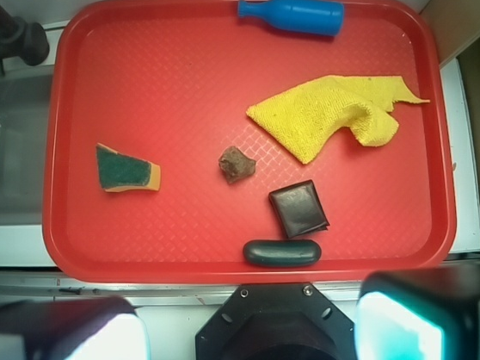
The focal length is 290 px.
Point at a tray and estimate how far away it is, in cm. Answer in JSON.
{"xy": [70, 117], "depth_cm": 28.7}
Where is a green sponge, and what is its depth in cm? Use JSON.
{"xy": [126, 170], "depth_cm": 25.6}
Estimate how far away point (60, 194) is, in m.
0.278
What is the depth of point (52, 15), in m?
0.296
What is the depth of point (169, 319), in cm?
27.4
